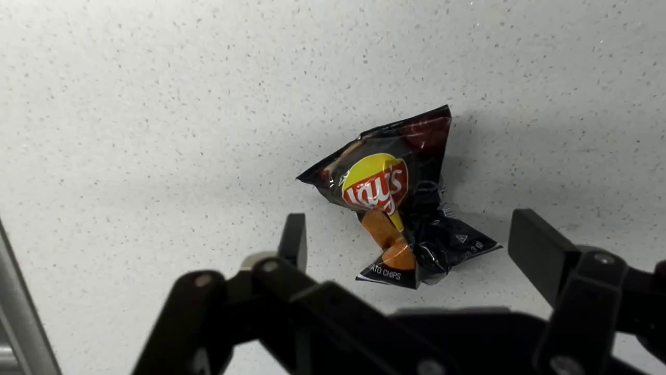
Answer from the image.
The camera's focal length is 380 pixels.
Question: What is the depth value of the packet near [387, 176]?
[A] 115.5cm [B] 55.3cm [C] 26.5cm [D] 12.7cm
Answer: C

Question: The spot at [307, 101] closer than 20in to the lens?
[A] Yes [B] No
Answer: A

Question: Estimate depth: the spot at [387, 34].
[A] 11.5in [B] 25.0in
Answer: A

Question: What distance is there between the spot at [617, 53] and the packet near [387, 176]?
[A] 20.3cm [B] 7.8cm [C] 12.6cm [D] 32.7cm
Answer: A

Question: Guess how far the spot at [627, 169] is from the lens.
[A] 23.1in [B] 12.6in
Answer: B

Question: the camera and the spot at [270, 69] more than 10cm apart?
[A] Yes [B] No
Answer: A

